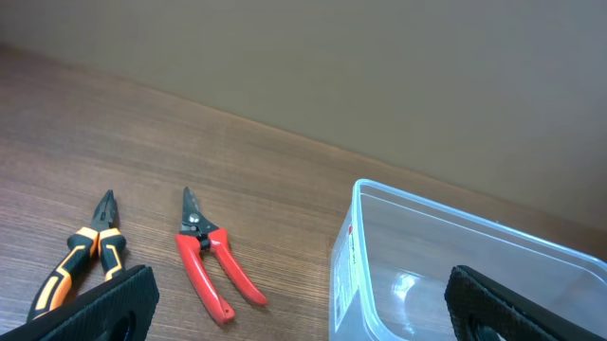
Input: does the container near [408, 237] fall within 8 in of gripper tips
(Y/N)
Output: N
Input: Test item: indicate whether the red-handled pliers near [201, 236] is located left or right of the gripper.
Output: Left
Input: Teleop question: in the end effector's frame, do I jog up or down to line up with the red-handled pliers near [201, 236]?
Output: Down
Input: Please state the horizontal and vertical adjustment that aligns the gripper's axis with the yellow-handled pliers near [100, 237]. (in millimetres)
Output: Left: 174 mm, down: 93 mm
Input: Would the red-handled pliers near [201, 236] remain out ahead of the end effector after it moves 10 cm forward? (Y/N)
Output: Y
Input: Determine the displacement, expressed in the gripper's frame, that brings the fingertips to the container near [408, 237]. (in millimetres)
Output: Right: 118 mm, down: 148 mm, forward: 210 mm
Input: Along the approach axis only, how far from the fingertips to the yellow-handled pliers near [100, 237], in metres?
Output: 0.138 m
